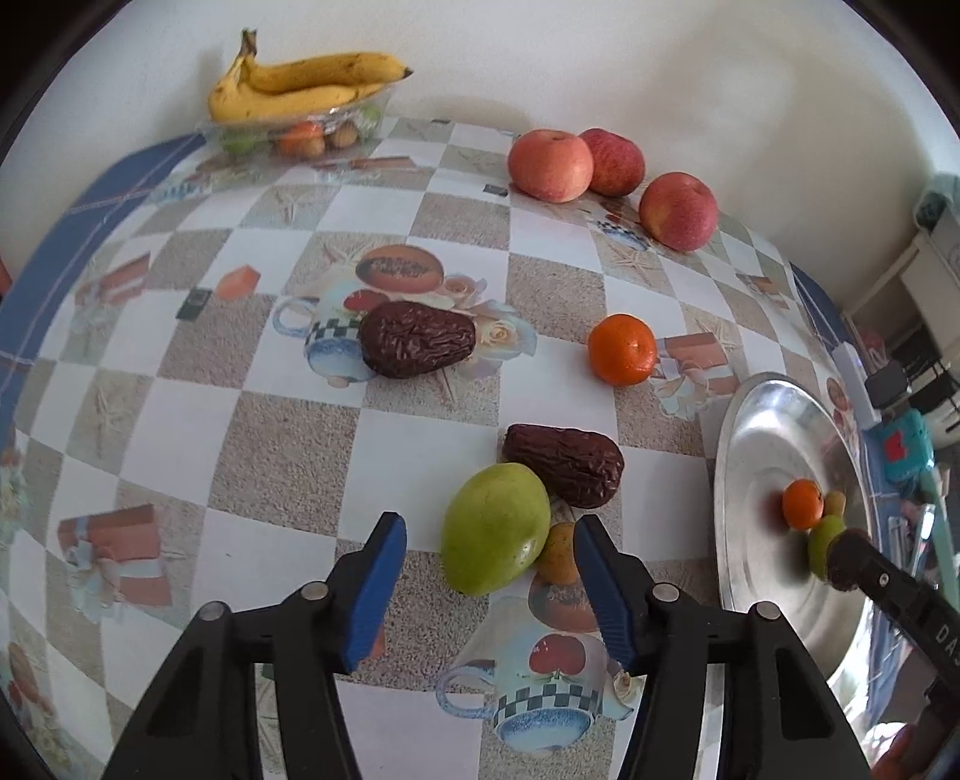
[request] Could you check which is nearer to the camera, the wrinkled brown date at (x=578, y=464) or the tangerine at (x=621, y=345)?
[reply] wrinkled brown date
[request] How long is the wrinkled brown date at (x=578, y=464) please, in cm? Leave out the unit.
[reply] 5.2
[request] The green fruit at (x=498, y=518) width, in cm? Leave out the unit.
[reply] 4.7
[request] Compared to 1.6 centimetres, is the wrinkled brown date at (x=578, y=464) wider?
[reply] Yes.
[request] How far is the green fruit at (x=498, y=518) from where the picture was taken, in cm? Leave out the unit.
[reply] 12.4
